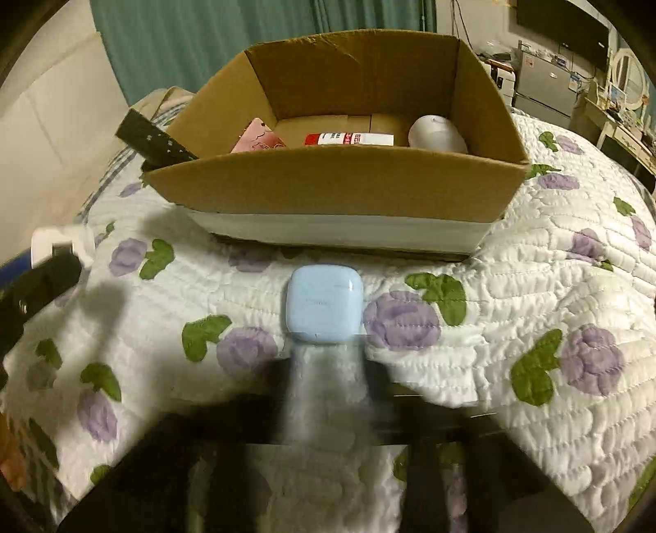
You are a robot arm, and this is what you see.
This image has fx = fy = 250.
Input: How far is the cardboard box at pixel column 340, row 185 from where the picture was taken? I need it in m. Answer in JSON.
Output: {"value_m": 0.110}
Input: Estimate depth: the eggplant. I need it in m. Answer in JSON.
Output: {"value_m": null}
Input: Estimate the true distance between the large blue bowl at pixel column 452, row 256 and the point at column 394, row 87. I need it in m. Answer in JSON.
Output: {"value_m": null}
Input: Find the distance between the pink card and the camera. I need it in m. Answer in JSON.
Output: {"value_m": 0.179}
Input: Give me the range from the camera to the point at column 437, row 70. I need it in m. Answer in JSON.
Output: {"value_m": 0.166}
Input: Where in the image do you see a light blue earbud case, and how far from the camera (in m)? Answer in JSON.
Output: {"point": [324, 304], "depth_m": 0.148}
